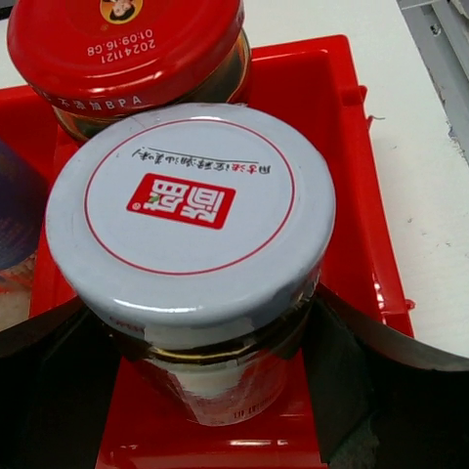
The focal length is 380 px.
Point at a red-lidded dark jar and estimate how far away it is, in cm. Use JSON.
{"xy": [127, 44], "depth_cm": 9.2}
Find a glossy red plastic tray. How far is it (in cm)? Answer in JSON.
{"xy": [362, 195], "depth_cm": 13.4}
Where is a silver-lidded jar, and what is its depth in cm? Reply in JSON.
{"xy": [191, 210], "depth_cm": 8.0}
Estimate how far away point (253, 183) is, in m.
0.08
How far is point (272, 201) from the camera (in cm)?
8.0
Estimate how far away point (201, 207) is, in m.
0.08
